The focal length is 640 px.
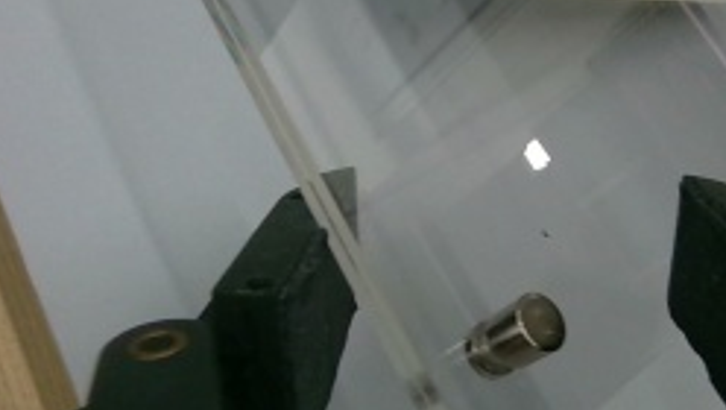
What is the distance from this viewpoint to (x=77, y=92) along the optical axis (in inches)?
5.35

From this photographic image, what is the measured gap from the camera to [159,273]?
0.13 m

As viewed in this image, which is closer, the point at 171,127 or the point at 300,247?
the point at 300,247

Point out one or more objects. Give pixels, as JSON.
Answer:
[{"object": "small metal stud", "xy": [513, 335]}]

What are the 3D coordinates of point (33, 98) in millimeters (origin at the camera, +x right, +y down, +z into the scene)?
(-63, -21, 133)

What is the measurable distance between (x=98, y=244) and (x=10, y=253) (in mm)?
18

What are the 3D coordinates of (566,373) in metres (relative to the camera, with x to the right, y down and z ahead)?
(0.046, 0.038, 0.141)

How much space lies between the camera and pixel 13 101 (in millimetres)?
132

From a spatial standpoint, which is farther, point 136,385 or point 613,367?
point 613,367

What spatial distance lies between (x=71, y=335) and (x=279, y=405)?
66 mm

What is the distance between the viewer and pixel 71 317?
12.4cm

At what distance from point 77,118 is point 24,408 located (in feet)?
0.18

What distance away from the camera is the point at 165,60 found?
145 millimetres

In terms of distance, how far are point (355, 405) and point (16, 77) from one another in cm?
9.2

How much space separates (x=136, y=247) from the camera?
129mm

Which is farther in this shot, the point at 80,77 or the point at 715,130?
the point at 715,130

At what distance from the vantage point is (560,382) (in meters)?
0.14

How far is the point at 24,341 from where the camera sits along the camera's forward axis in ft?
0.42
